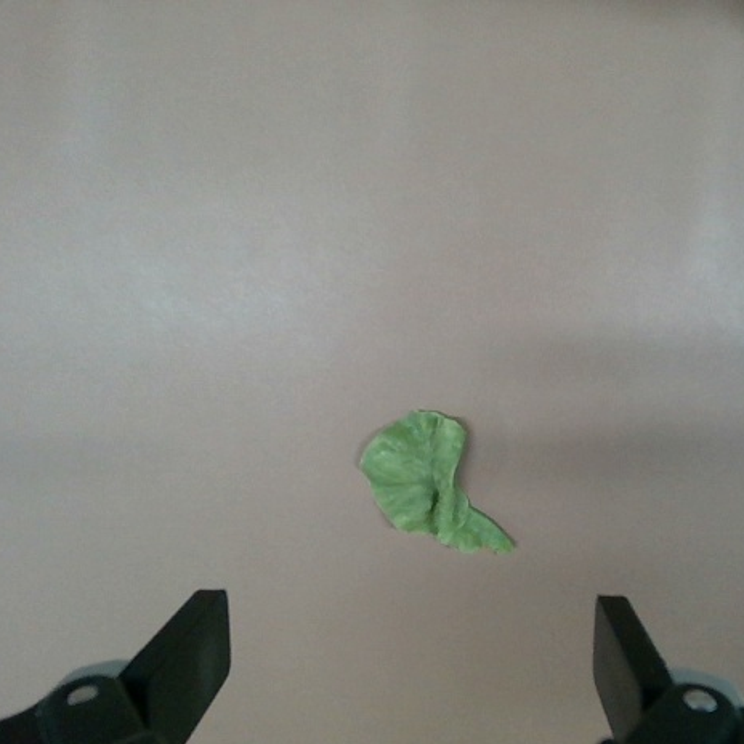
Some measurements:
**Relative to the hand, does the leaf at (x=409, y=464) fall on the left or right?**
Left, I think.

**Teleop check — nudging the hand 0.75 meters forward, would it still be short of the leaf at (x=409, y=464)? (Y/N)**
N.

